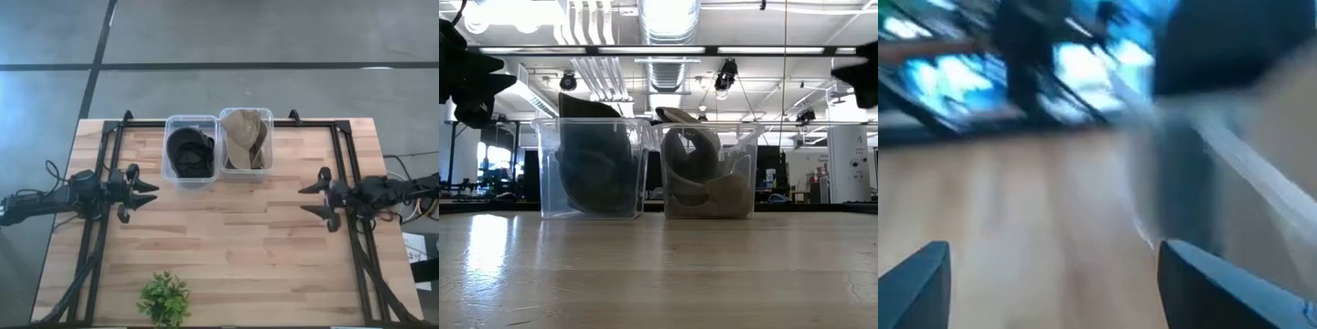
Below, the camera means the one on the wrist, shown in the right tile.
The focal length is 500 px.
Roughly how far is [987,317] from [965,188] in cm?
24.8

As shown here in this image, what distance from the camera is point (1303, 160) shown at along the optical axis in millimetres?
296

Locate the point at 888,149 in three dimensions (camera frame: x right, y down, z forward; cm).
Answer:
(-31.9, -2.3, 72.9)

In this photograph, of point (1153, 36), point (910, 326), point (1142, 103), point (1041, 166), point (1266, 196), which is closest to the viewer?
point (910, 326)

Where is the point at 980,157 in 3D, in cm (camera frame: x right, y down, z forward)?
(-16.4, -1.0, 69.1)

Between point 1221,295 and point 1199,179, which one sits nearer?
point 1221,295

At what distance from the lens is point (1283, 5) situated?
1.525ft

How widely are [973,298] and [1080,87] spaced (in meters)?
0.456

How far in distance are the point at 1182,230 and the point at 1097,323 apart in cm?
12.4

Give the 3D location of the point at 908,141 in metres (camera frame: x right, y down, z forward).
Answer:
(-0.295, -0.036, 0.751)

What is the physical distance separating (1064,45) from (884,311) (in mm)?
576

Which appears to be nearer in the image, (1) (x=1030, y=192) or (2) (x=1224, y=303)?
(2) (x=1224, y=303)

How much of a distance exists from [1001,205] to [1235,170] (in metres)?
0.320

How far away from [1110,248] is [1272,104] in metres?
0.215

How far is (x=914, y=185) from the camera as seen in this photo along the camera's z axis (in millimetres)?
613

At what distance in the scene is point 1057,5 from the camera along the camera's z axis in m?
0.606

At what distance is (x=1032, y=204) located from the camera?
559 mm

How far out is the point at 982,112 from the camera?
79.3cm

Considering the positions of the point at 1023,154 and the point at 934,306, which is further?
the point at 1023,154

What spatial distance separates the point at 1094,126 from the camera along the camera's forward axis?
0.791 meters

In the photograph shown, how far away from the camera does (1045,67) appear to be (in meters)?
0.754

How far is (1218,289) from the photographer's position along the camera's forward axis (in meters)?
0.083

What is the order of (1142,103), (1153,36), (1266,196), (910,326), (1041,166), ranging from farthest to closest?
(1041,166), (1153,36), (1142,103), (1266,196), (910,326)
